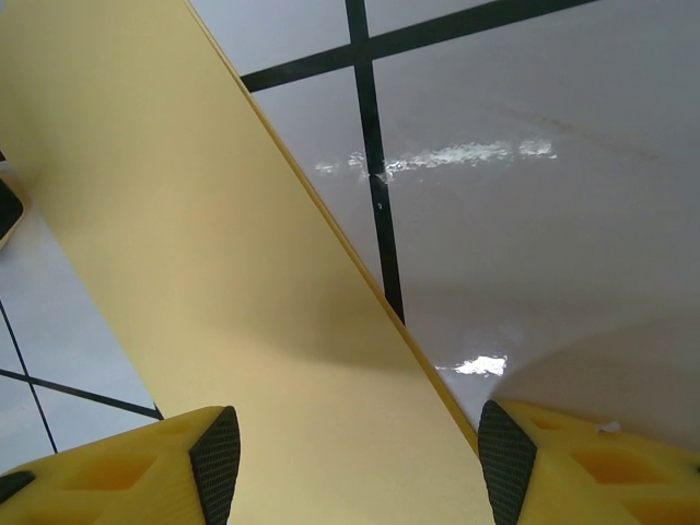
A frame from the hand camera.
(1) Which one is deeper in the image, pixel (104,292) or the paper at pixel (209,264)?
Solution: Pixel (104,292) is the more distant one.
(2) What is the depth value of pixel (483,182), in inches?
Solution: Close to 3.1 in.
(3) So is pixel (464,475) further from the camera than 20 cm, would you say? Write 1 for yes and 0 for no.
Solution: 0
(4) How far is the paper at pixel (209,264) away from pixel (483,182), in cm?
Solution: About 7.8 cm apart.
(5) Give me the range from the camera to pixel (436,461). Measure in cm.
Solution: It's 10.3 cm away.
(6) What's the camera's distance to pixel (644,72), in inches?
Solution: Close to 2.5 in.
